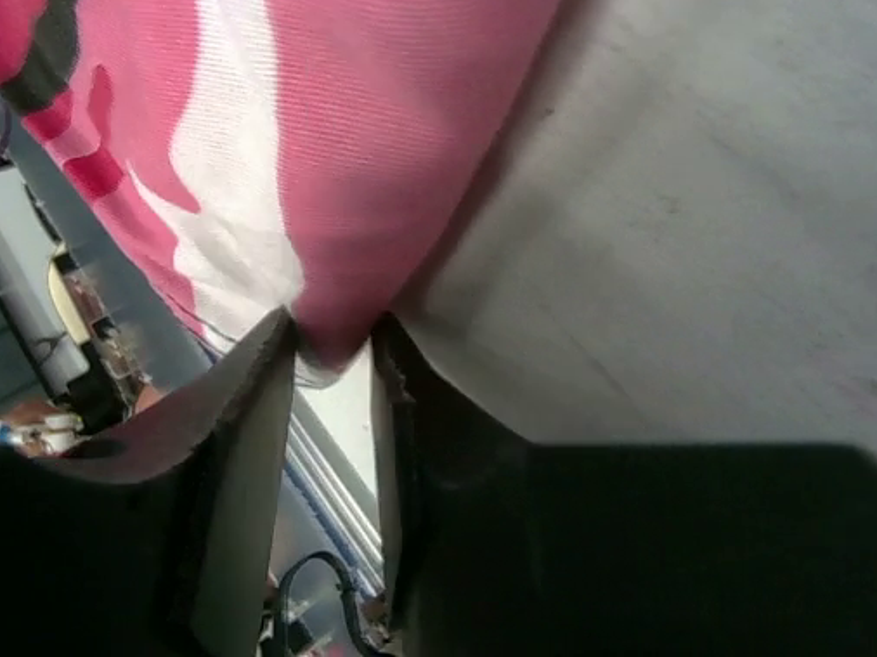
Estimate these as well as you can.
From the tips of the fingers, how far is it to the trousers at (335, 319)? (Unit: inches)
Distance from the claw tips to the trousers at (335, 319) is estimated at 0.8 inches.
